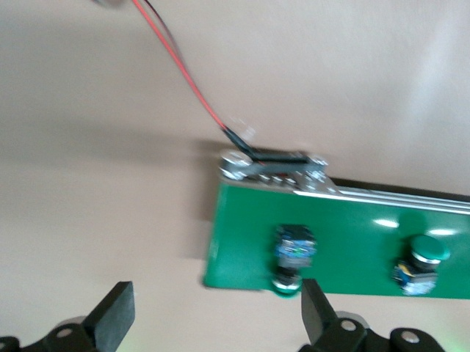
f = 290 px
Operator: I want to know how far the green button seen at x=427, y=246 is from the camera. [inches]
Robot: 14 in
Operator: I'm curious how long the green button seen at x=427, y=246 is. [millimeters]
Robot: 47 mm
